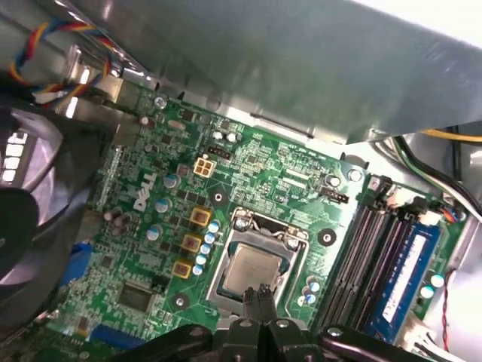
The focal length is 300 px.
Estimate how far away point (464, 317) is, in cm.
20.4
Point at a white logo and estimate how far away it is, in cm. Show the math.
Pixel: (146, 186)
Edges: (138, 209), (150, 175)
Span in the image = √((150 - 138)² + (209 - 175)²) = 36 px
Real span ≈ 2.4 cm
Depth = focal length · real span / span in the image = 300 · 2.4 / 36 = 20.0 cm
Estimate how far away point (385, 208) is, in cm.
17.9
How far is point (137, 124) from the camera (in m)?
0.19
